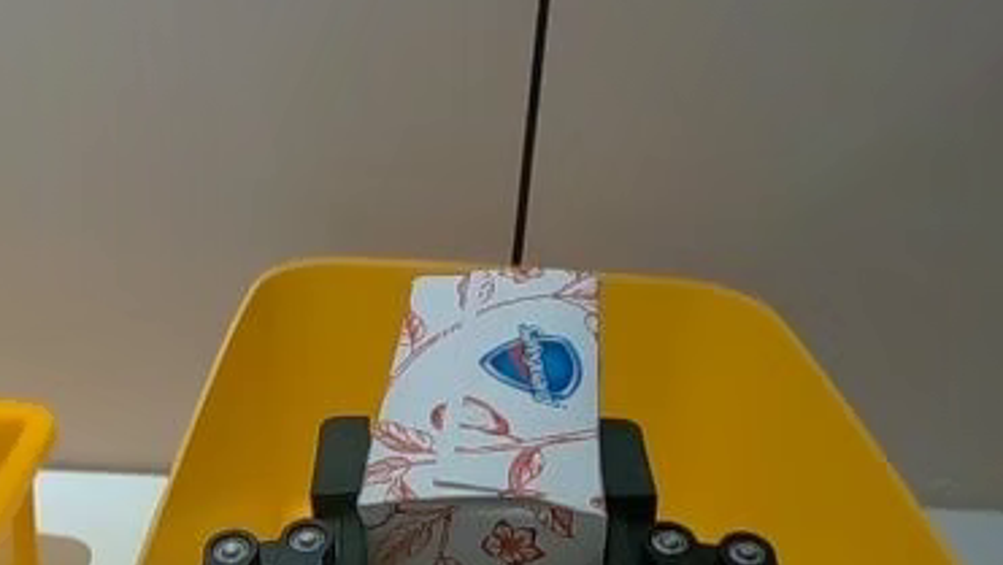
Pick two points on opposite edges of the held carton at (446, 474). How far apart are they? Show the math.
Actual size ≈ 3.4 cm
Endpoints: (362, 477), (600, 471)
Size in pixels = sqrt((600 - 362)^2 + (477 - 471)^2) = 238 px
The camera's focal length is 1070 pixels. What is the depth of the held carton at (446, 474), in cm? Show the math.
Distance from the camera = focal length * actual size / size in pixels = 1070 * 3.4 / 238 = 15.3 cm
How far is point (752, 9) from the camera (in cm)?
40.6
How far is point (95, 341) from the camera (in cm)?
46.0
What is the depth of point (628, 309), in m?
0.43
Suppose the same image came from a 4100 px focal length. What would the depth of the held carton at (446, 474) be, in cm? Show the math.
Distance from the camera = focal length * actual size / size in pixels = 4100 * 3.4 / 238 = 58.6 cm
